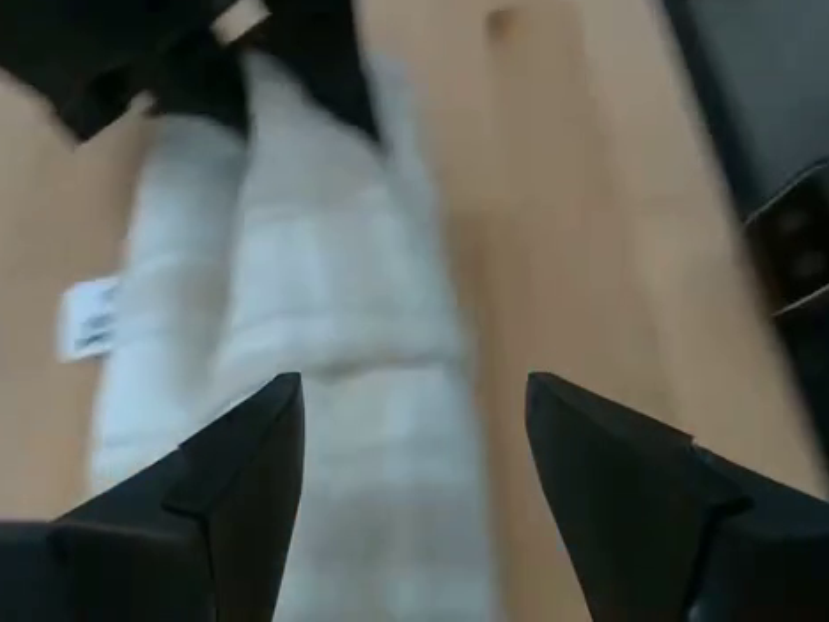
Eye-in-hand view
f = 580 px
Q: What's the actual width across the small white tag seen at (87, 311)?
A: 2.4 centimetres
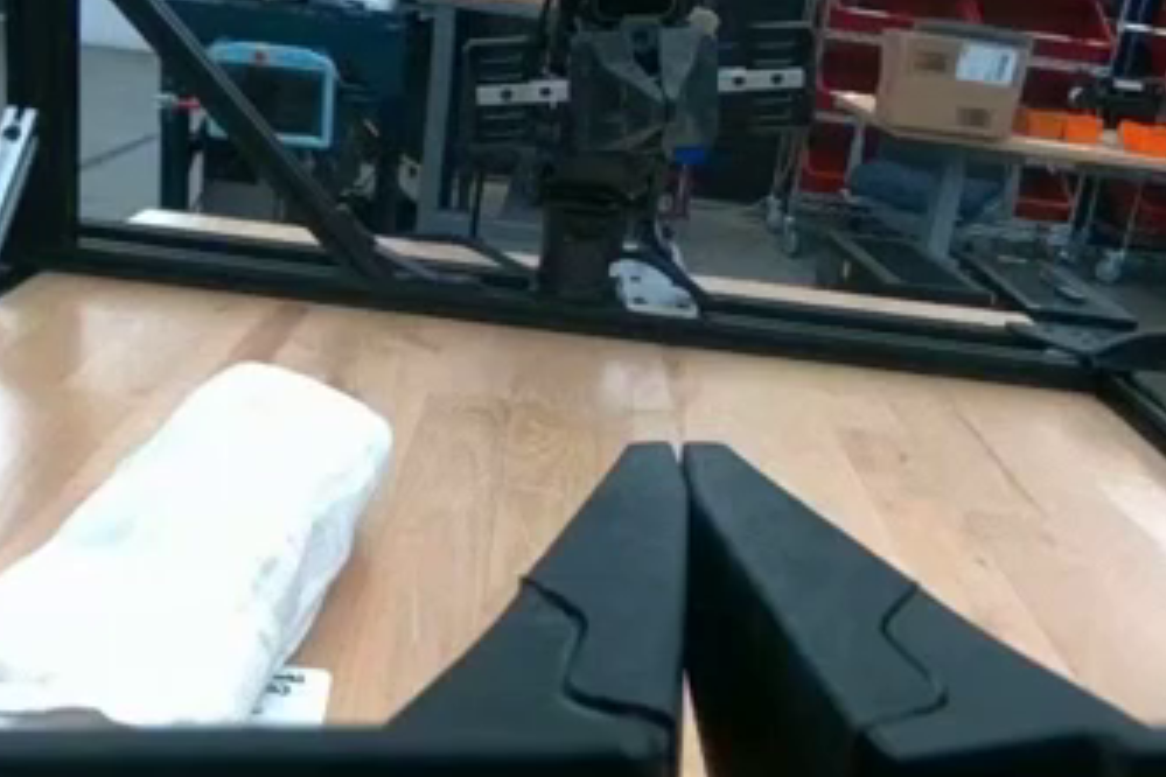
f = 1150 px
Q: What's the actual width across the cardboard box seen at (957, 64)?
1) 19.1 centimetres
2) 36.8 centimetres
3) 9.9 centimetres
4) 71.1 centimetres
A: 2
